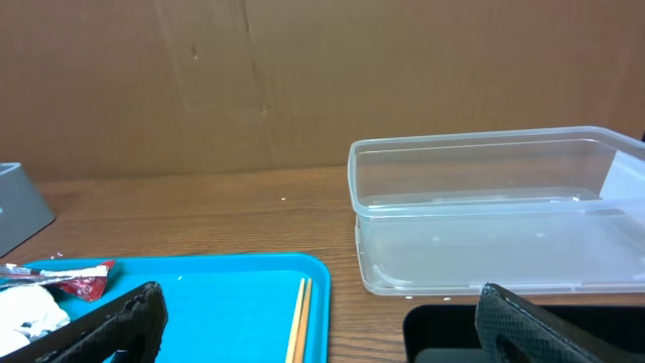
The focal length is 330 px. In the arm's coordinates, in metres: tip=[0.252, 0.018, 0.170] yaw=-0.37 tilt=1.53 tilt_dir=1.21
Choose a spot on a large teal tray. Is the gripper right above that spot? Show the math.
Large teal tray: at (229, 292)
Where the gripper would land: below the picture
Offset right in the picture: about -0.119 m
Offset up in the picture: about 0.194 m
Picture right, in the arm's axes = (cos(yaw), sin(yaw)) = (cos(-0.37), sin(-0.37)) = (0.932, -0.362)
Picture up, in the arm's axes = (-sin(yaw), cos(yaw)) = (0.362, 0.932)
Move = offset right * picture right + offset up * picture up = -0.119 * (0.932, -0.362) + 0.194 * (0.362, 0.932) = (-0.041, 0.224) m
Target = tip + move = (0.252, 0.018) + (-0.041, 0.224) = (0.211, 0.242) m
Distance to move = sqrt((-0.041)^2 + 0.224^2) = 0.228 m
Lined up (within 0.02 m)? 0.228 >= 0.02, so no
